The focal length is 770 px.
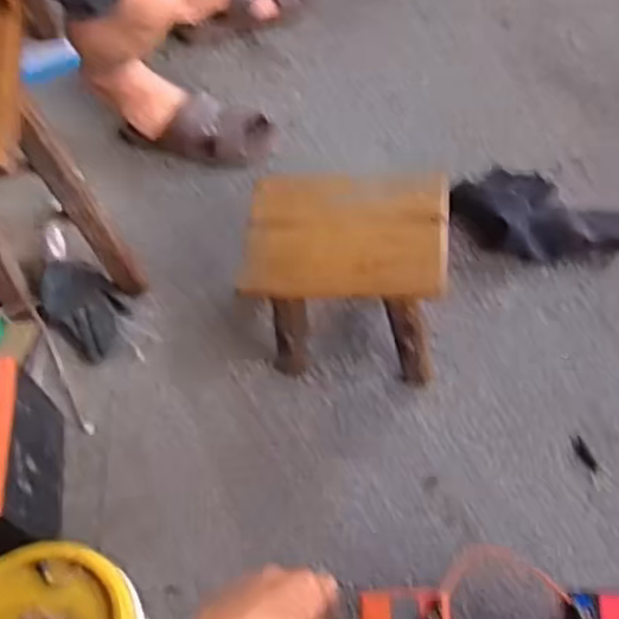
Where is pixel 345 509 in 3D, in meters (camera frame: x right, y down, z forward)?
(0.044, 0.233, 0.908)

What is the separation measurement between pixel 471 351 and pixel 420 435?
0.135 meters

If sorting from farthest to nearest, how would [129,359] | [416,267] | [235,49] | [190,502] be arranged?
1. [235,49]
2. [129,359]
3. [190,502]
4. [416,267]

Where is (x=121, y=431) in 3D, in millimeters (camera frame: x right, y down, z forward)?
(-233, 151, 981)

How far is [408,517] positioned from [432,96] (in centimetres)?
74.7

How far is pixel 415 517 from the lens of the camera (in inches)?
34.90

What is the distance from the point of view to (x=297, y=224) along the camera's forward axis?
85.8cm

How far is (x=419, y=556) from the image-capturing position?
86.4 centimetres

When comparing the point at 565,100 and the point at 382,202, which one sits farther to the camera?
the point at 565,100

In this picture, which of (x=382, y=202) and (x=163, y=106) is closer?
(x=382, y=202)

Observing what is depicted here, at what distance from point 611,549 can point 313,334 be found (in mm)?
434

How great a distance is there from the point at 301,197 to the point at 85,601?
45.8 centimetres

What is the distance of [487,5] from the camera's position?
1383 mm

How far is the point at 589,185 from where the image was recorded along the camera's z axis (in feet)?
3.751

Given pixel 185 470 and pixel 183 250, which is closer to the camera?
pixel 185 470

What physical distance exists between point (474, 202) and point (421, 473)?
1.253 feet

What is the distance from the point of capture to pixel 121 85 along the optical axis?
3.930 feet

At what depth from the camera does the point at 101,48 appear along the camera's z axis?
3.270ft

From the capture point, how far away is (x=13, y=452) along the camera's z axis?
2.778 ft

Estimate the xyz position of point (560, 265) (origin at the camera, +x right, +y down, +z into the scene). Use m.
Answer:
(0.342, -0.061, 1.029)

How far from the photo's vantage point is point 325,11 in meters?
1.401

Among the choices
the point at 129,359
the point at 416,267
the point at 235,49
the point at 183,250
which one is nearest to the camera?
the point at 416,267

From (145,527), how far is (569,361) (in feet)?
1.824
